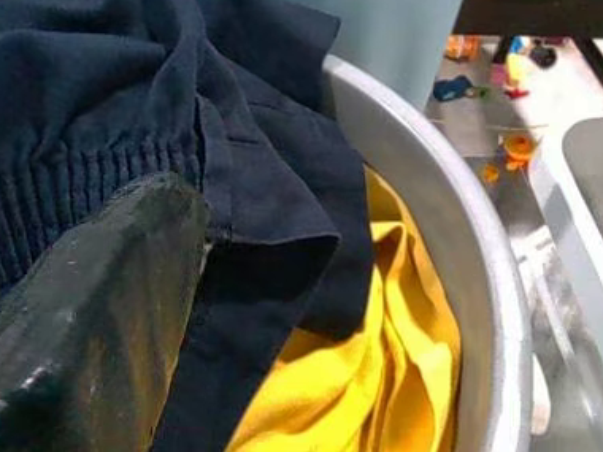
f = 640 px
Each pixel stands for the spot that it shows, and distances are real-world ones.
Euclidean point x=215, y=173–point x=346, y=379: 4.0 inches
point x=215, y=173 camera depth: 7.4 inches
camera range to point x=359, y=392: 10.0 inches
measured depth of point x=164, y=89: 7.4 inches
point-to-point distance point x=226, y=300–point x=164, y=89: 2.5 inches
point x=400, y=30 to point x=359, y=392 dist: 8.5 inches
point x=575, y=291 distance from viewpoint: 18.6 inches
